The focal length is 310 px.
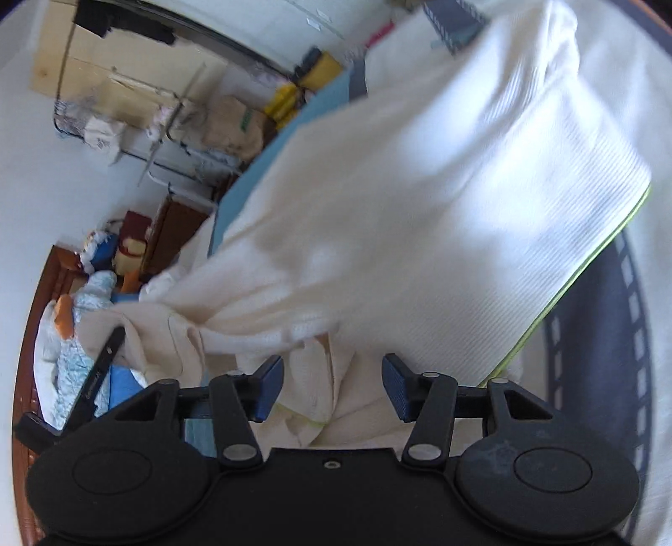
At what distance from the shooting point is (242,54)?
138.9 centimetres

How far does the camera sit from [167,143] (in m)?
1.684

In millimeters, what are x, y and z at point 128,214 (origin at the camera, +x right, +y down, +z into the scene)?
(-1122, -428, 1415)

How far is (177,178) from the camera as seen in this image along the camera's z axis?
180.8 centimetres

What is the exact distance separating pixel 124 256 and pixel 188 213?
0.396 m

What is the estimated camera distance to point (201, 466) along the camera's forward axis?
50 millimetres

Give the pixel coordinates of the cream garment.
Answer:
[420,189]

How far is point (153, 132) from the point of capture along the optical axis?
1.153 m

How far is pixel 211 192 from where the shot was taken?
1889mm

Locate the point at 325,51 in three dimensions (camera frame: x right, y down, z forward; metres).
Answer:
(-0.036, -1.188, 1.210)

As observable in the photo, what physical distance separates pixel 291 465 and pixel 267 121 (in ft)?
6.262

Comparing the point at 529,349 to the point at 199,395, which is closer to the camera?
the point at 199,395

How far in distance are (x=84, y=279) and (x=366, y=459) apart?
164.9 cm

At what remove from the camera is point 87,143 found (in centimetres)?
135.5

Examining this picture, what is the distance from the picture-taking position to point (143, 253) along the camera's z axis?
1.321m

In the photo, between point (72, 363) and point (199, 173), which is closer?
point (72, 363)

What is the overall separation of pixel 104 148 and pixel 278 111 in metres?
1.138

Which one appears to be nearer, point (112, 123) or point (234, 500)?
point (234, 500)
